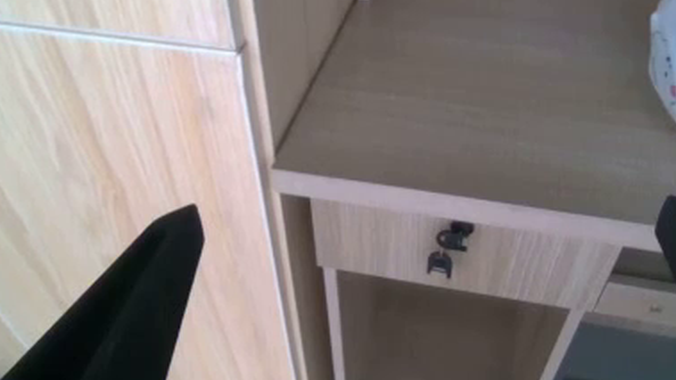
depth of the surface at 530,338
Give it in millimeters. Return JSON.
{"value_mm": 830}

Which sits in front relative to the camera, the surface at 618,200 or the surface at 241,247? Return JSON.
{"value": "surface at 618,200"}

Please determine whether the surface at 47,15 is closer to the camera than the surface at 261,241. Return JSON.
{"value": true}

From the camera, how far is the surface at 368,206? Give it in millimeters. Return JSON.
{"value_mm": 553}

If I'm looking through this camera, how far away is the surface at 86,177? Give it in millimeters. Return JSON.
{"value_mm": 552}

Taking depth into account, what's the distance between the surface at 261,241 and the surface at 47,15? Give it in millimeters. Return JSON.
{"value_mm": 251}

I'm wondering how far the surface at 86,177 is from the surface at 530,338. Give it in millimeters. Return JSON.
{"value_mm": 623}

